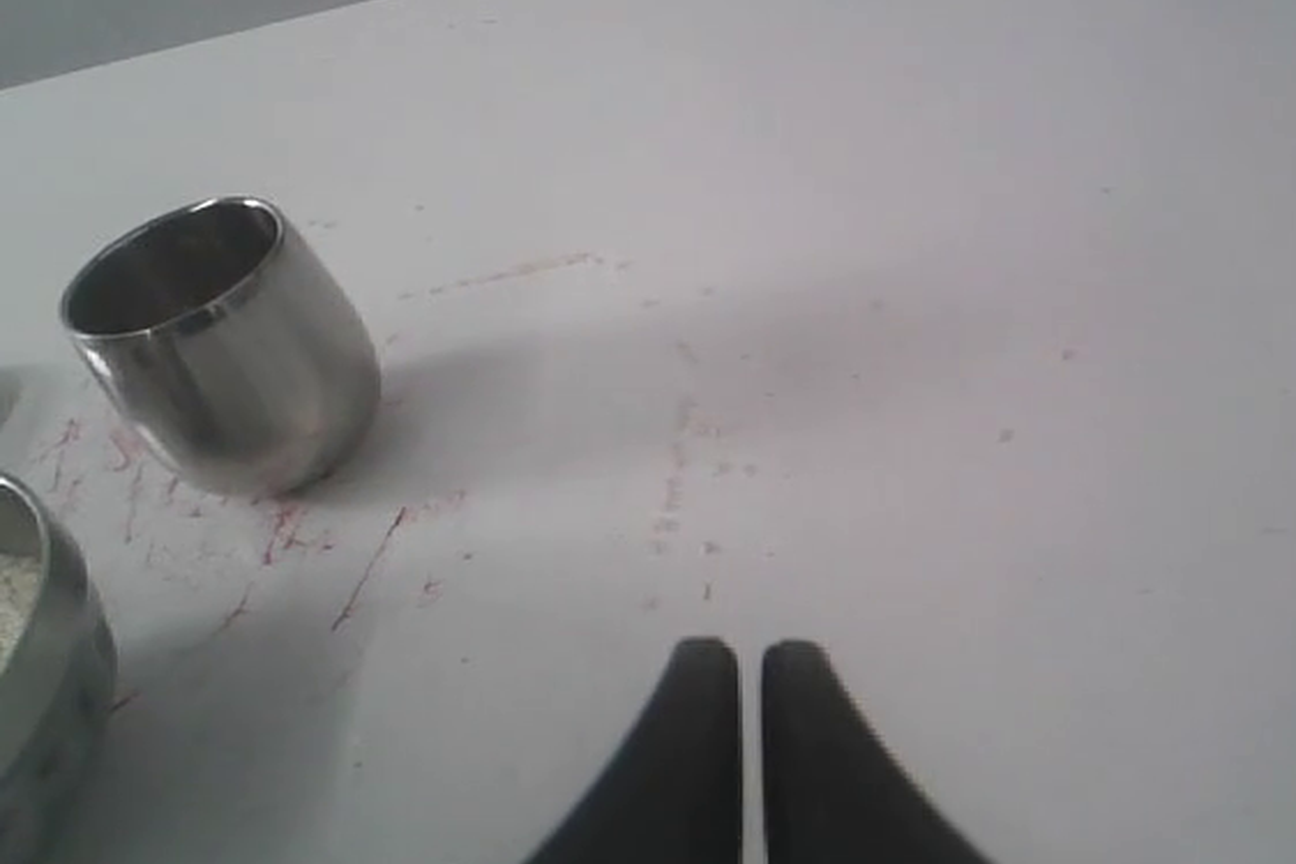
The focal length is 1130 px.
Query: I need the width of the cup.
Result: 2.9 inches
